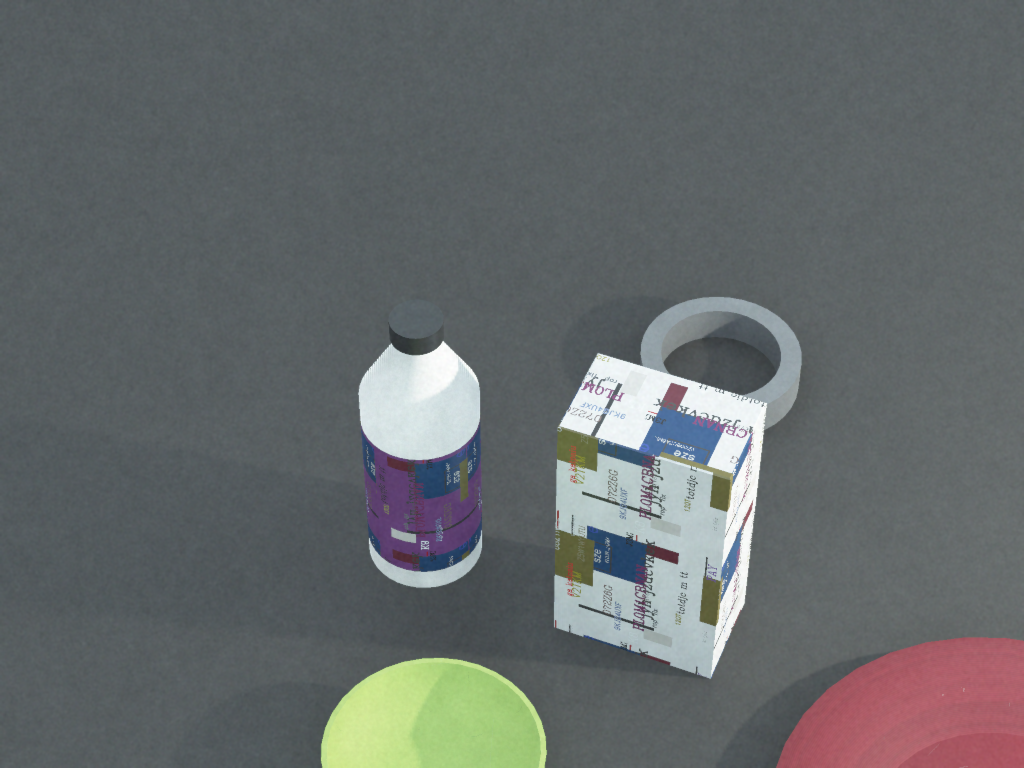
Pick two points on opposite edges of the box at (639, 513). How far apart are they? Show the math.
Real span ≈ 11.3 cm
Edge pixels: (556, 504), (752, 527)
Span in the image = sqrt((752 - 556)^2 + (527 - 504)^2) = 197 px
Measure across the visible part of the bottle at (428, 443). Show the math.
Real span ≈ 6.7 cm
Edge pixels: (362, 445), (480, 442)
Span in the image = sqrt((480 - 362)^2 + (445 - 442)^2) = 118 px
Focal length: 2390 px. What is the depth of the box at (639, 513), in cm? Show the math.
Distance = focal length * real span / span in the image = 2390 * 11.3 / 197 = 137.1 cm
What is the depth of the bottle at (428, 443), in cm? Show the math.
Distance = focal length * real span / span in the image = 2390 * 6.7 / 118 = 135.7 cm
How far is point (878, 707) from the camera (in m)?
1.341
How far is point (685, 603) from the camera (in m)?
1.330
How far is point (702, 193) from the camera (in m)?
1.653
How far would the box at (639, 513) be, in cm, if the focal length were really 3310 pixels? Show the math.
Distance = focal length * real span / span in the image = 3310 * 11.3 / 197 = 189.9 cm
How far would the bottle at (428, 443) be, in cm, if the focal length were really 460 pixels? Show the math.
Distance = focal length * real span / span in the image = 460 * 6.7 / 118 = 26.1 cm
